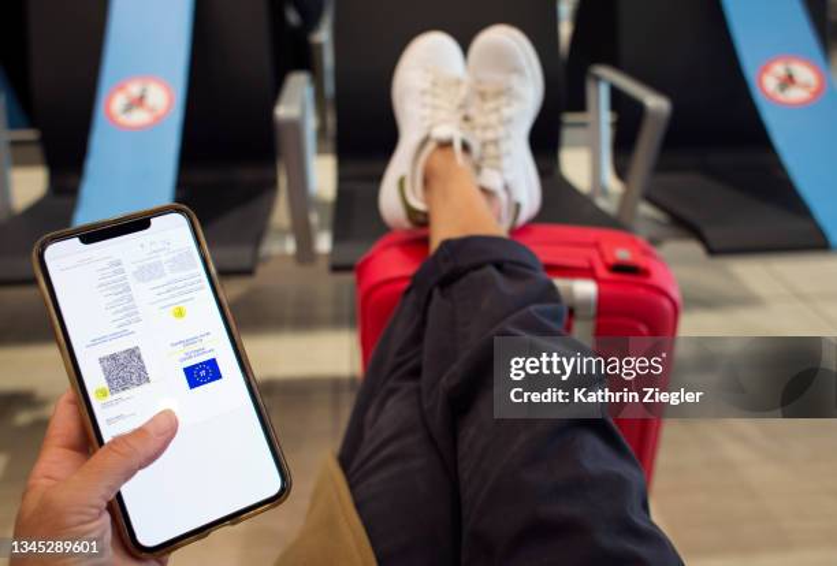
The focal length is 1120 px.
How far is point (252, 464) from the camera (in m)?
0.74
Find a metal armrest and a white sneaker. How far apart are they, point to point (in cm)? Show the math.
Metal armrest: pixel (297, 157), depth ≈ 121.8 cm
White sneaker: pixel (506, 118), depth ≈ 124.3 cm
Gap across the image ≈ 23.4 cm
Depth gap = 124.3 − 121.8 = 2.5 cm
Total distance = √(gap across the image² + depth gap²) = √(23.4² + 2.5²) = 23.5 cm
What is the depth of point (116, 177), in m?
1.17
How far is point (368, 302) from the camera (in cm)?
105.9
